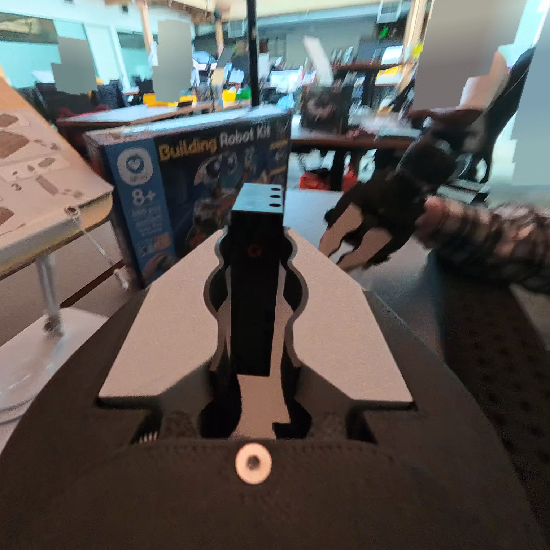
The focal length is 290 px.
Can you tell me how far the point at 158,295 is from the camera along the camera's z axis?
90mm

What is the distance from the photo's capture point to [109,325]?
0.08m

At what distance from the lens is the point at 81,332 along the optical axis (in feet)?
1.22

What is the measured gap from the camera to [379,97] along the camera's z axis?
3.93 m

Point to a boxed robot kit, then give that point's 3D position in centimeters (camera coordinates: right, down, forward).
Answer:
(194, 192), at (-12.3, -12.5, 41.9)

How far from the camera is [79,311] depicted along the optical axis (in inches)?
15.80

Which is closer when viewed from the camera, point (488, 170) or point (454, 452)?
point (454, 452)

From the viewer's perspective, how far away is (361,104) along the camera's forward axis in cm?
256.3

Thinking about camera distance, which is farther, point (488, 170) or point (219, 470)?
point (488, 170)

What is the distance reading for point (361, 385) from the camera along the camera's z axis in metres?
0.07

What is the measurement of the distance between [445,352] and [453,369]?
27 mm

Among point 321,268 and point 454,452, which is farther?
point 321,268

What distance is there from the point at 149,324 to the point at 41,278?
0.31 metres

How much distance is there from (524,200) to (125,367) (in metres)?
3.28

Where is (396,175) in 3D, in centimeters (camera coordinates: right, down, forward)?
(13.9, -11.8, 34.5)

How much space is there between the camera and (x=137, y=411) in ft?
0.20

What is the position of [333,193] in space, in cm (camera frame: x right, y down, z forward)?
(15.0, -22.0, 77.4)
